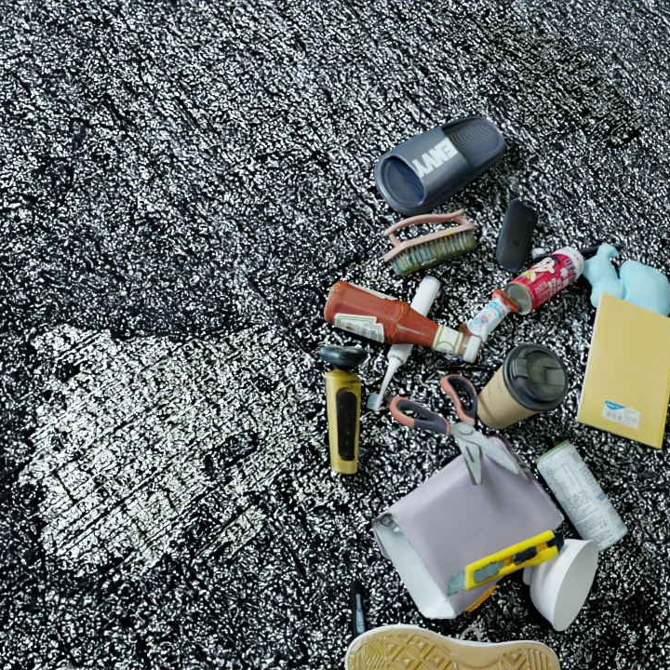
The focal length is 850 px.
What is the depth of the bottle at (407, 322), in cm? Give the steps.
Edges: (326, 300), (478, 353)
Real size across the line of sight ≈ 21.0 cm
Size in the image = √((478 − 326)² + (353 − 300)²) = 161 px
Distance from the camera = focal length × real size / size in the image = 850 × 21.0 / 161 = 110.9 cm
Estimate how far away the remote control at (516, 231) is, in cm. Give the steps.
Edges: (524, 202), (507, 271)
Real size across the line of sight ≈ 11.0 cm
Size in the image = √((524 − 507)² + (271 − 202)²) = 71 px
Distance from the camera = focal length × real size / size in the image = 850 × 11.0 / 71 = 131.7 cm
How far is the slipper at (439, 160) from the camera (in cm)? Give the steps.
Edges: (383, 200), (496, 127)
Real size across the line of sight ≈ 20.3 cm
Size in the image = √((496 − 383)² + (200 − 127)²) = 135 px
Distance from the camera = focal length × real size / size in the image = 850 × 20.3 / 135 = 127.8 cm
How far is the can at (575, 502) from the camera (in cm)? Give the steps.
Edges: (550, 449), (611, 545)
Real size across the line of sight ≈ 15.2 cm
Size in the image = √((611 − 550)² + (545 − 449)²) = 114 px
Distance from the camera = focal length × real size / size in the image = 850 × 15.2 / 114 = 113.3 cm
